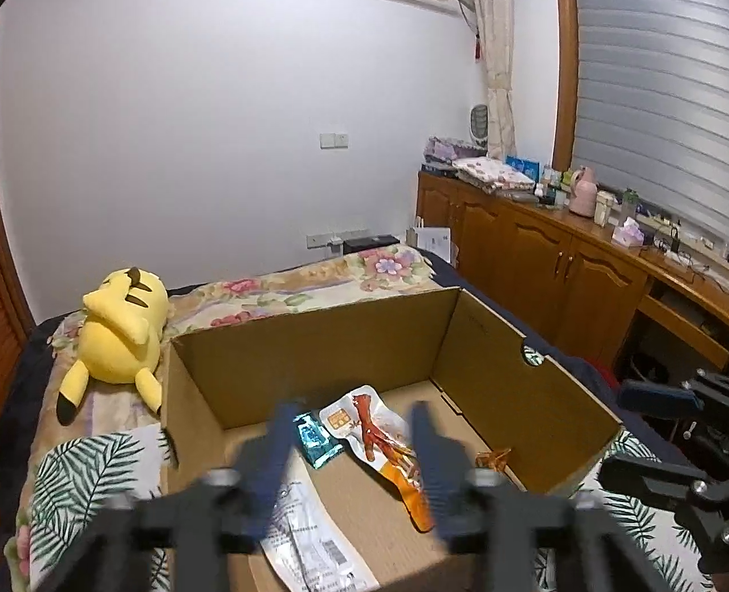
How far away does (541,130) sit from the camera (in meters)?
1.663

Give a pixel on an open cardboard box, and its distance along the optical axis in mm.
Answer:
(312, 337), 329 mm

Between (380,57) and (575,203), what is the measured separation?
52.85 inches

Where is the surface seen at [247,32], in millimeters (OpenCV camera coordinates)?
(-579, -1372, 1341)

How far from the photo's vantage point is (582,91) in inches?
54.69

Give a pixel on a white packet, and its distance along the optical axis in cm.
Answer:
[312,547], 21.7 cm

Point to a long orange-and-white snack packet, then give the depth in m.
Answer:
(380, 439), 0.322 m

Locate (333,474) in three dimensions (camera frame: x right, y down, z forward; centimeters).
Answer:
(-2.8, 16.8, 29.9)

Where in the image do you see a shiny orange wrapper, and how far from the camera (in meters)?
[494,457], 0.305 meters

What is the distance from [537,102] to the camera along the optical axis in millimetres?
1615

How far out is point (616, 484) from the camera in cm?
10.1

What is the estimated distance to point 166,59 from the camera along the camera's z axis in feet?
4.018

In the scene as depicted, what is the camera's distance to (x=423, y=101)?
6.431 ft

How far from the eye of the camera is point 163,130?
1405mm

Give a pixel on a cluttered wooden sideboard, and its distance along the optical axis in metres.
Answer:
(557,262), 1.388 metres

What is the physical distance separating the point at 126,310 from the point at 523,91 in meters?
2.199

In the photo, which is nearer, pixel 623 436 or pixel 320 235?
pixel 623 436

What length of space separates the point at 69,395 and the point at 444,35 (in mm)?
2568

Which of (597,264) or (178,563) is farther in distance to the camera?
(597,264)

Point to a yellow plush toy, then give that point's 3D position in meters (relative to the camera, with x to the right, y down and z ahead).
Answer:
(121,331), at (-0.560, 0.072, 0.662)

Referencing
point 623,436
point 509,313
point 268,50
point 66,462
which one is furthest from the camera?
point 268,50

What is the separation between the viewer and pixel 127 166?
54.69 inches

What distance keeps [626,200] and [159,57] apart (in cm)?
231.8
